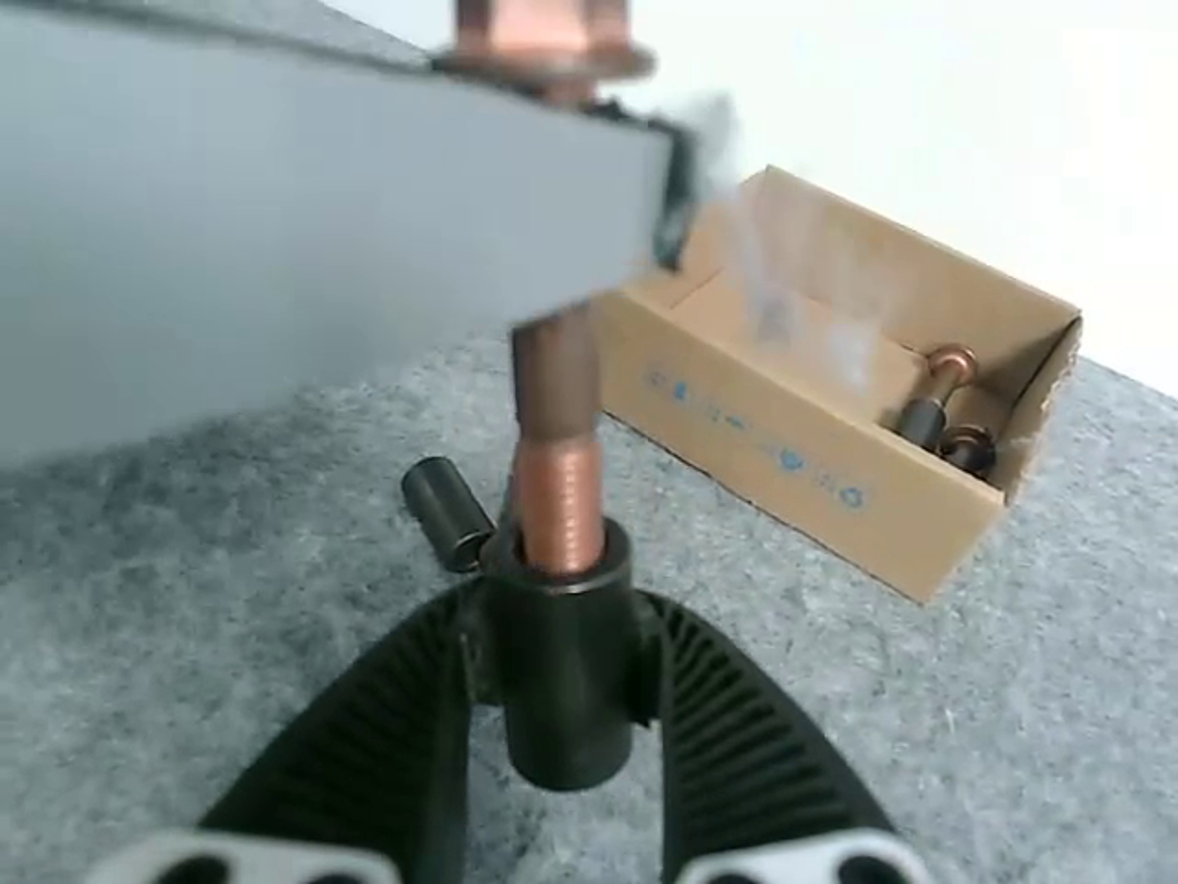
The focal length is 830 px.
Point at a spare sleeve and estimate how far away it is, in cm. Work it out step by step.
Position in the image: (444, 503)
Edges: (422, 531), (475, 497)
Size in pixels = √((475 − 422)² + (531 − 497)²) = 63 px
Physical size ≈ 1.8 cm
Distance = focal length × physical size / size in pixels = 830 × 1.8 / 63 = 23.7 cm
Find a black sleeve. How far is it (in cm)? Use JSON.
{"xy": [556, 673], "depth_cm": 10.9}
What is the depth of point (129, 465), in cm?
25.1
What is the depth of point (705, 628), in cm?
11.5
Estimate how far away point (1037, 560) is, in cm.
30.4
